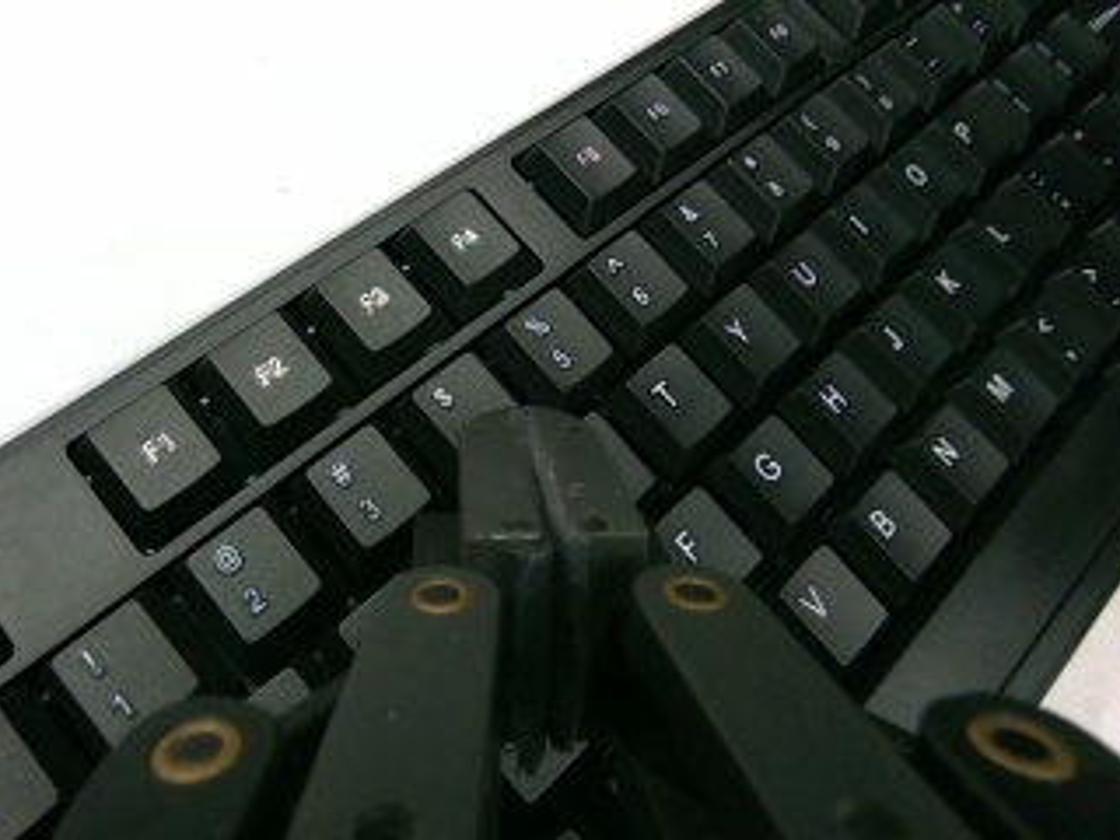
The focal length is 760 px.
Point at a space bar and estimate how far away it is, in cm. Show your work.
Position in the image: (971, 642)
Endpoints: (996, 533), (1069, 587)
Size in pixels = √((1069 − 996)² + (587 − 533)²) = 91 px
Actual size ≈ 1.5 cm
Distance = focal length × actual size ÷ size in pixels = 760 × 1.5 ÷ 91 = 12.5 cm
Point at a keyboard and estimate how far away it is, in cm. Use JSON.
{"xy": [817, 253], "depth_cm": 13.5}
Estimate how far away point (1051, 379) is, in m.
0.135
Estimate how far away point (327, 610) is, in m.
0.101
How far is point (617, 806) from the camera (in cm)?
9.2
